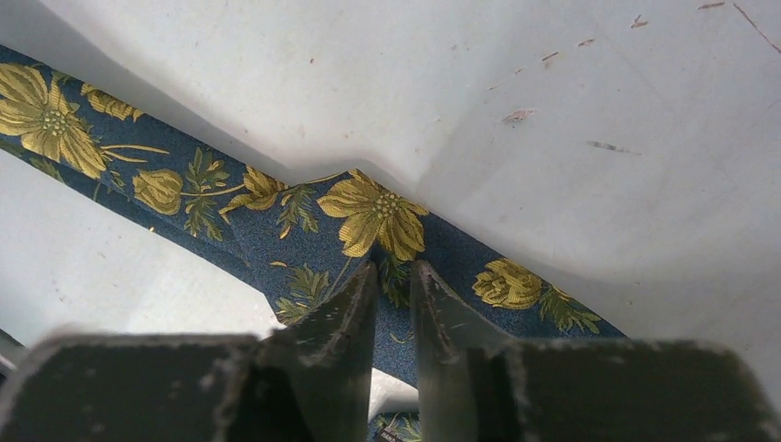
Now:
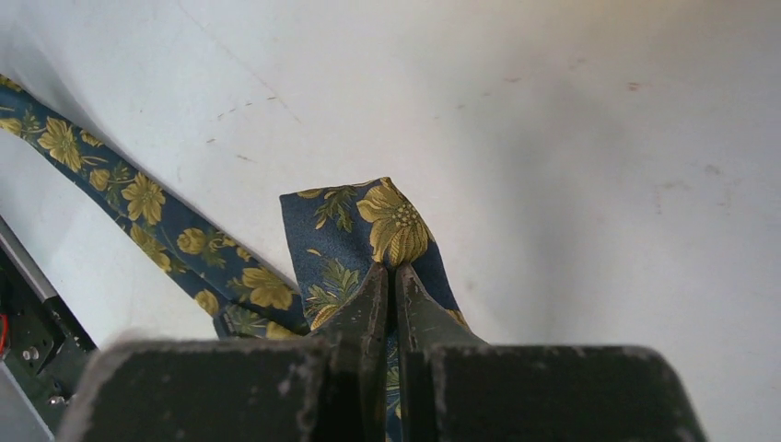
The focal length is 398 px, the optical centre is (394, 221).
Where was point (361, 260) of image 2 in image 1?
moved
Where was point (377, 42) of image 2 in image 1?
out of view
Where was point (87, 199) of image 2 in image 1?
[171, 256]
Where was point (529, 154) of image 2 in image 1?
out of view
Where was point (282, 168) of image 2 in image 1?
[715, 162]
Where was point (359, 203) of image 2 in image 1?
moved
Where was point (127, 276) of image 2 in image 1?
hidden
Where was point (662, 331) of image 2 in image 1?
out of view
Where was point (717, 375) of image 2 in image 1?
out of view
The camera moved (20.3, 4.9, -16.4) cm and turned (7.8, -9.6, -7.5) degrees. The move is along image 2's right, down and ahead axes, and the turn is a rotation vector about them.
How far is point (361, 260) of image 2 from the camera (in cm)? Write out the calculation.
In image 1: it moved, so can't triangulate
Depth by eye ≈ 14.4 cm
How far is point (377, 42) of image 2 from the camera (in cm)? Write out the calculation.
In image 1: out of view, so can't triangulate
Depth by eye ≈ 23.6 cm
